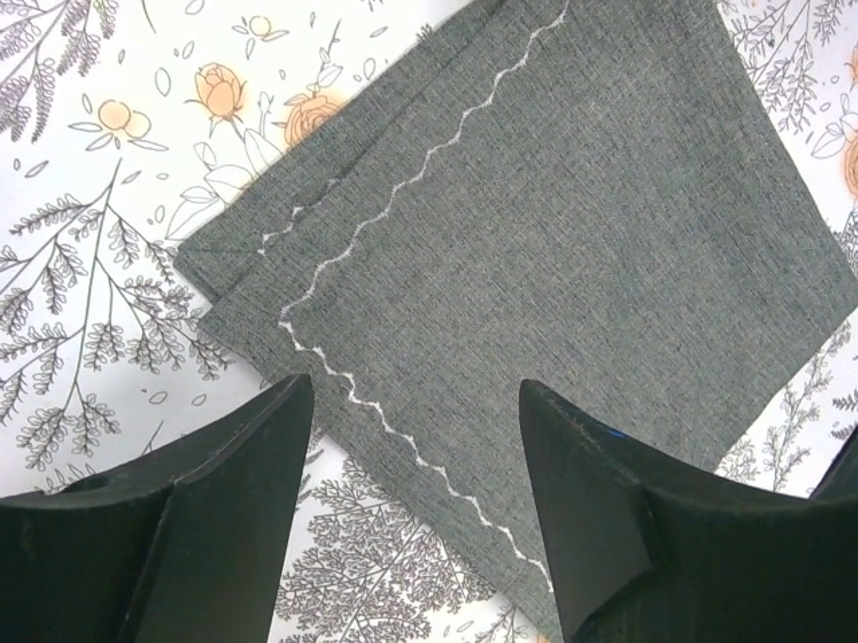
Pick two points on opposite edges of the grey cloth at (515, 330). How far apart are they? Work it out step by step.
Physical span: about 27.0 cm
Edges: (379, 482), (745, 74)
Span in the image = sqrt((745 - 379)^2 + (482 - 74)^2) = 548 px
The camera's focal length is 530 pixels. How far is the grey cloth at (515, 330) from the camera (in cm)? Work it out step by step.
Distance from the camera = focal length * physical span / span in the image = 530 * 27.0 / 548 = 26.1 cm
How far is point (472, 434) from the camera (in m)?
0.245
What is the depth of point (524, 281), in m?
0.244
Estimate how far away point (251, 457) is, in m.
0.099
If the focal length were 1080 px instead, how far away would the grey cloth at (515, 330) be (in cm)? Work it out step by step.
Distance from the camera = focal length * physical span / span in the image = 1080 * 27.0 / 548 = 53.2 cm
